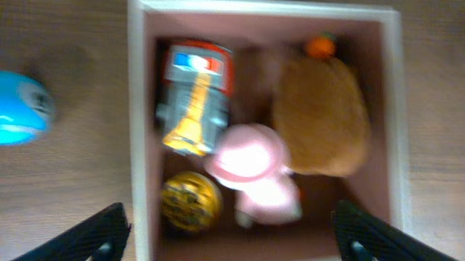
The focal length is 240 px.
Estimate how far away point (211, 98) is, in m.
0.180
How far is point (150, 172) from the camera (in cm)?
17.1
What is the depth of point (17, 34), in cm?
22.9
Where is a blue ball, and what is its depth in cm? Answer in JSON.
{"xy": [26, 101], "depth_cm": 18.7}
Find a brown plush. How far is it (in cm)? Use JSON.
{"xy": [320, 118], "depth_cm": 18.8}
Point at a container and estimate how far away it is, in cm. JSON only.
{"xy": [241, 24], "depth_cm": 19.3}
